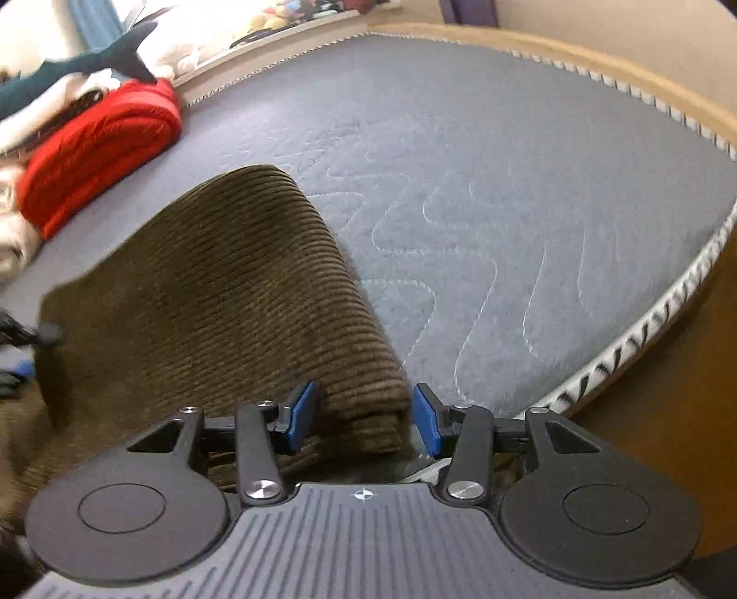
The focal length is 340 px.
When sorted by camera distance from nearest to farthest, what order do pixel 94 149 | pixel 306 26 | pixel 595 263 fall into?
pixel 595 263 < pixel 94 149 < pixel 306 26

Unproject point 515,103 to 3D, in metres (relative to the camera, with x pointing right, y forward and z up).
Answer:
(0.229, 0.424, 0.321)

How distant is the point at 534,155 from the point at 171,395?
0.412m

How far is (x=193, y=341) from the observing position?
18.6 centimetres

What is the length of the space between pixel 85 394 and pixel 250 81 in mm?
1216

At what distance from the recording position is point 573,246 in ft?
0.820

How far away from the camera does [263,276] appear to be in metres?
0.184

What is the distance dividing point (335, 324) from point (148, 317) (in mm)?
130

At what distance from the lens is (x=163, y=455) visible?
0.062m

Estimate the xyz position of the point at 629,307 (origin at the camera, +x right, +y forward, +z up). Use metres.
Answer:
(0.199, 0.206, 0.003)

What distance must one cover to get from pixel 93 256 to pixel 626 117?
94.1cm

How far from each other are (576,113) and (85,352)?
65.0 cm

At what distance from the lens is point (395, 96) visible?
1.724ft

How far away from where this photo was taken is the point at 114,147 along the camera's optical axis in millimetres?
659

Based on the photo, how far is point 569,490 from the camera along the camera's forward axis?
0.052 meters

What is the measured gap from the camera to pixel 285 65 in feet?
3.369

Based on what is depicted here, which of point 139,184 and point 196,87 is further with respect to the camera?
point 196,87

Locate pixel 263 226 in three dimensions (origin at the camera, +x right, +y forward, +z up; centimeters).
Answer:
(-5.9, 18.7, 4.9)

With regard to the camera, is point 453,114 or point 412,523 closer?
point 412,523

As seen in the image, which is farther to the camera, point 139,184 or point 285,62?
point 285,62

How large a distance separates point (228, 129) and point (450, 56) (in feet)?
1.827

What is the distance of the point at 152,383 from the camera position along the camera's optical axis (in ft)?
0.604

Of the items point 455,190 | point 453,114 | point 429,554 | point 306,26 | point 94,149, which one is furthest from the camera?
point 306,26
